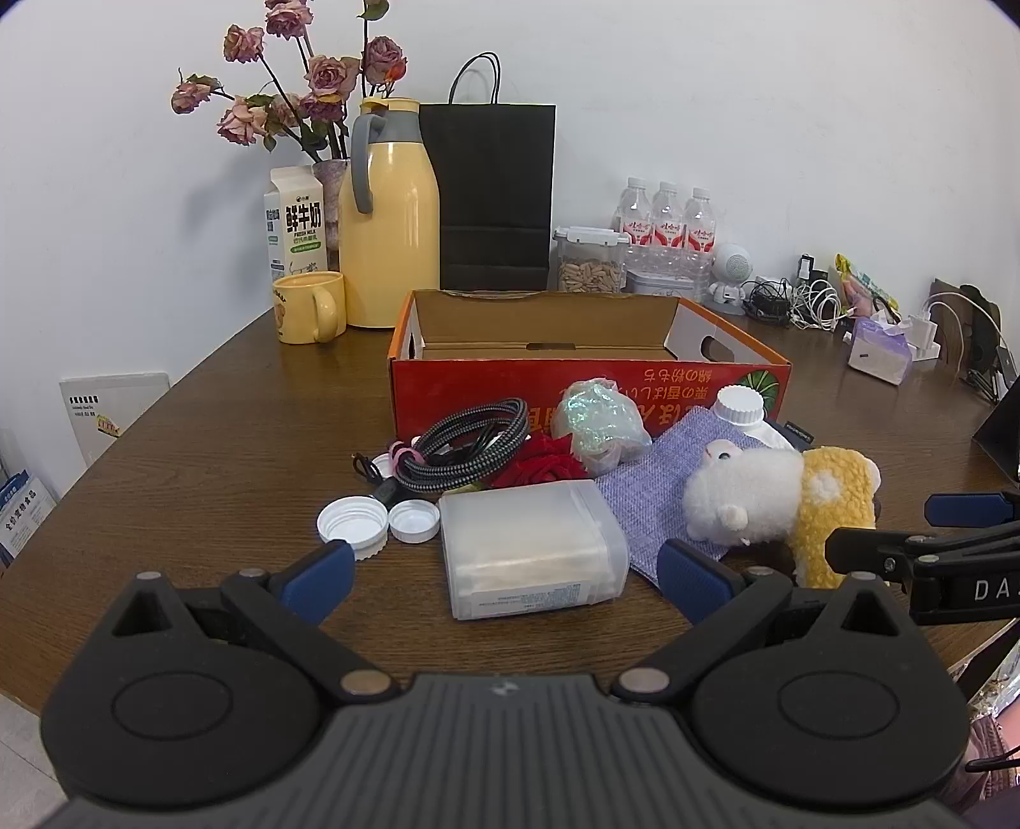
In reality, the frosted plastic container at (543, 545) is 8.5 cm wide.
The segment joining the red flower at (543, 458) and the frosted plastic container at (543, 545) has a length of 6.6 cm.
